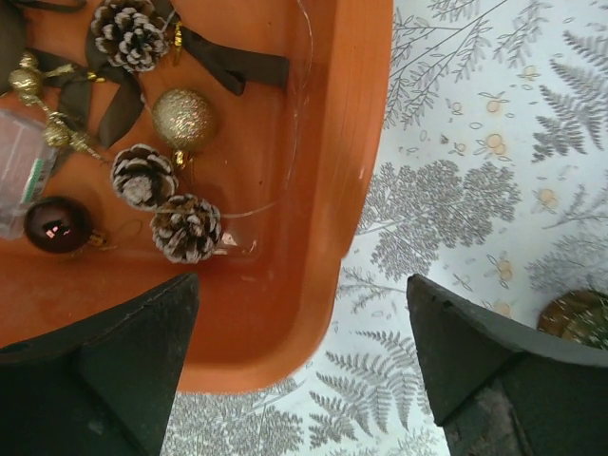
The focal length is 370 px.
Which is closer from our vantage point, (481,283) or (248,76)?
(248,76)

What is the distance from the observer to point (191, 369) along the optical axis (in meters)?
0.172

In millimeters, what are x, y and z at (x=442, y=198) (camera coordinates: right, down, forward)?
(101, -25, 272)

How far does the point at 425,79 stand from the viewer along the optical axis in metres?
0.255

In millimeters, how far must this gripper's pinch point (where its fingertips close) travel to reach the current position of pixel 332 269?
21

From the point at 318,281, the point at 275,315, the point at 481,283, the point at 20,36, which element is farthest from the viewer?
the point at 481,283

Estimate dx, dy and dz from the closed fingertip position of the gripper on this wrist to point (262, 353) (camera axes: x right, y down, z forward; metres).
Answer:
(-0.018, 0.039, 0.026)

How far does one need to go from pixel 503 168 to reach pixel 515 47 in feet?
0.273

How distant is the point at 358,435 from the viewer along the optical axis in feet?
1.014

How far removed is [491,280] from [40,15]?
35.4cm

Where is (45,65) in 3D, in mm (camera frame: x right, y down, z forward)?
(-158, -101, 222)

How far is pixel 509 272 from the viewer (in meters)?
0.286

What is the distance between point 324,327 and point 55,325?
0.145 m

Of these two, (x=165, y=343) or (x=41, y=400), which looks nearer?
(x=41, y=400)

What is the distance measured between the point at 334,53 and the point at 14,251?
0.822 feet

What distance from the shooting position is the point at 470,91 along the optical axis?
0.846ft

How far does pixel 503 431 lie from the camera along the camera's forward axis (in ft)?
0.248

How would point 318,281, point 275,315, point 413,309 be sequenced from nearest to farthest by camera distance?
point 413,309 < point 318,281 < point 275,315

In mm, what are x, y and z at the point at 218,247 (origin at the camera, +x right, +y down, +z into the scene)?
(-61, 11, 262)

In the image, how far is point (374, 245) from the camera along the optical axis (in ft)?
0.907

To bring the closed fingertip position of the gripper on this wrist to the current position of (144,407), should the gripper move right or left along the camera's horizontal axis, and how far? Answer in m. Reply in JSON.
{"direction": "left", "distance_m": 0.041}

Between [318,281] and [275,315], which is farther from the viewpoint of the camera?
[275,315]

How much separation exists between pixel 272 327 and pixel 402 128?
0.540 feet

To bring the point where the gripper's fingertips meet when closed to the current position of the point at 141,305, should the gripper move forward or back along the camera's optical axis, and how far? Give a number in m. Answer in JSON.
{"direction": "back", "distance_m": 0.048}

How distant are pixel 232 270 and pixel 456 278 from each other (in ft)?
0.558

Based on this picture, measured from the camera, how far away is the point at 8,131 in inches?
8.91

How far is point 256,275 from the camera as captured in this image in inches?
9.98
